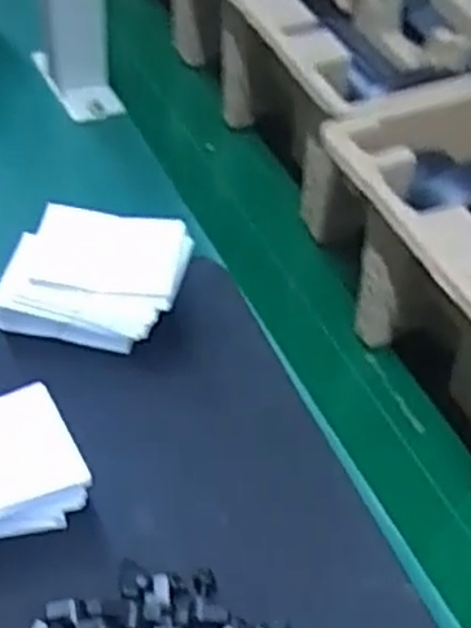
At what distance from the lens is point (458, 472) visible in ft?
1.537

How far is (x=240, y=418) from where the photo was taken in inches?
18.30

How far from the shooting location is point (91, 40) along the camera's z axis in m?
0.880

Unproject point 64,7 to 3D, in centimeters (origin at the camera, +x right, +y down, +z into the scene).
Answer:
(-16.8, -28.7, 86.6)

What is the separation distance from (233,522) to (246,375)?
102 mm

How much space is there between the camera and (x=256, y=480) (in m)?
0.436

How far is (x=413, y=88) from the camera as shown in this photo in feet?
1.696

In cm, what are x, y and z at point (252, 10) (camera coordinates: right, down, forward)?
(0.8, -17.8, 56.0)

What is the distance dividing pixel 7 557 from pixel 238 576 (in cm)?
11.3

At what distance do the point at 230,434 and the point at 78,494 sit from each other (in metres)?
0.100

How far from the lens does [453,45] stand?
22.12 inches

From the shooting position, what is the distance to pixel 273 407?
0.473 m

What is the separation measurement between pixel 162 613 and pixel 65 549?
0.060 metres

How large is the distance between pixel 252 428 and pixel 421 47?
0.271 metres

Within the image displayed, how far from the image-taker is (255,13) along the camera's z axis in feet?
1.821

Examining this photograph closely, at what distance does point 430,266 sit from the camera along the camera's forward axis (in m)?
0.400

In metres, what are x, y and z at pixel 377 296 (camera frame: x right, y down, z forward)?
(0.077, -0.007, 0.492)
